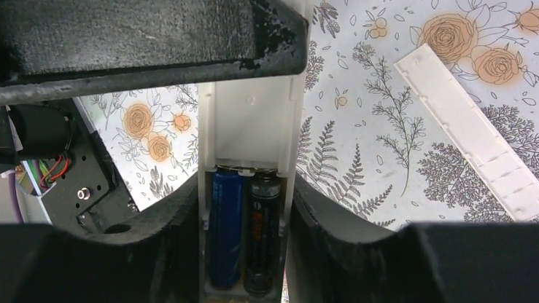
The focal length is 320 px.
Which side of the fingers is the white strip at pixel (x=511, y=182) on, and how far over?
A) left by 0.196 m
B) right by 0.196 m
B) right by 0.196 m
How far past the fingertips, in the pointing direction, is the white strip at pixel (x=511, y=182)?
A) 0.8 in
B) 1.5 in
B) 1.5 in
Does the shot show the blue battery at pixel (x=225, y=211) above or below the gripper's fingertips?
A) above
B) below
B) below
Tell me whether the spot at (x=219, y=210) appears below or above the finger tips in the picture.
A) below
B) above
A) below
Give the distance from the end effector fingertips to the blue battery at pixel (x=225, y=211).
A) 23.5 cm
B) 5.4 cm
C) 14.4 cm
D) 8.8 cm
B) 5.4 cm
